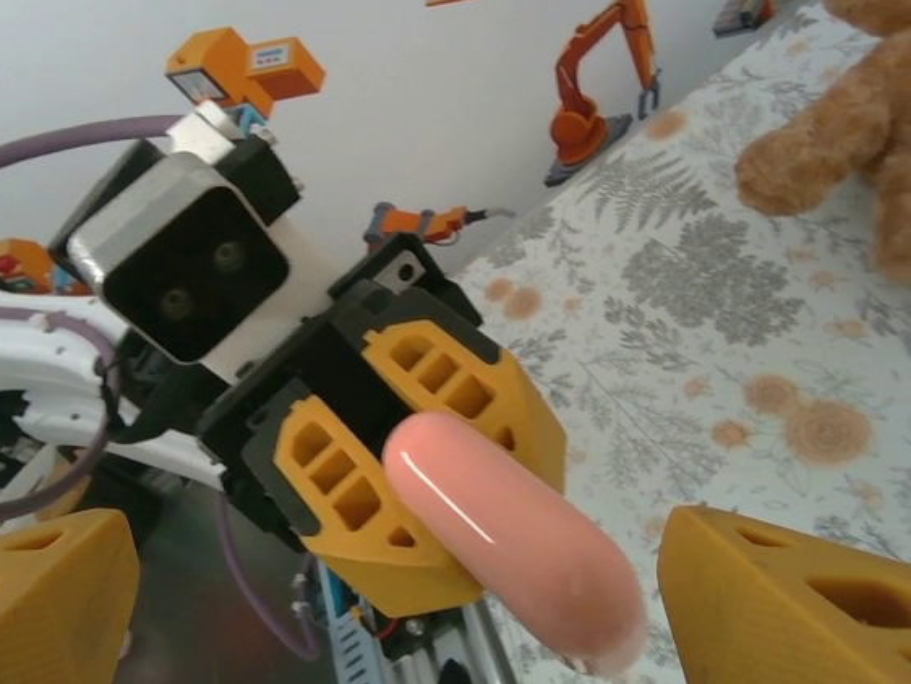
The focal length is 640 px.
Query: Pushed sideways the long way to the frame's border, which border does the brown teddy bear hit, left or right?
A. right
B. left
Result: B
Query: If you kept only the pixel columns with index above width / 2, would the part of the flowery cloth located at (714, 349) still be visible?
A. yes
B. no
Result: A
